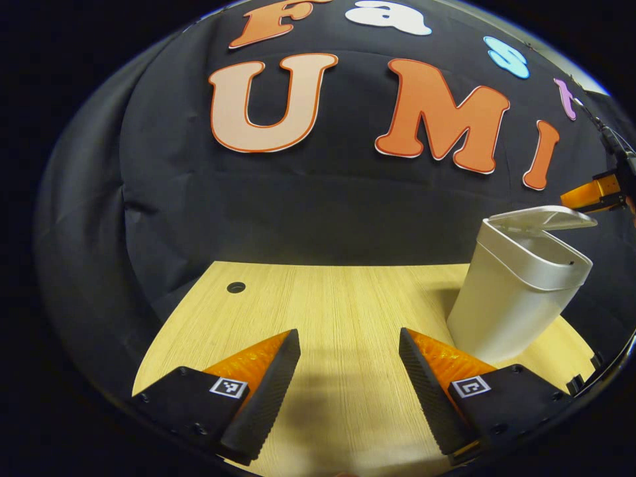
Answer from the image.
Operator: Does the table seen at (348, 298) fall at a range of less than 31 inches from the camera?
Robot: yes
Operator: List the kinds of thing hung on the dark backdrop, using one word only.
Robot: Letters
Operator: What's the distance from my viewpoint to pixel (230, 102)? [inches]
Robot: 16 inches
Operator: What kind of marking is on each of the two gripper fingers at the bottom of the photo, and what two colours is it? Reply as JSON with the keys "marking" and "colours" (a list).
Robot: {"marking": "square fiducial tag", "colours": ["black", "white"]}
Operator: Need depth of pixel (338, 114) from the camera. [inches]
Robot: 16 inches
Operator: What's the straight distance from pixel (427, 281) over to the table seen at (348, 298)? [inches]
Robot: 10 inches
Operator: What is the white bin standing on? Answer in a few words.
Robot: The light wooden table
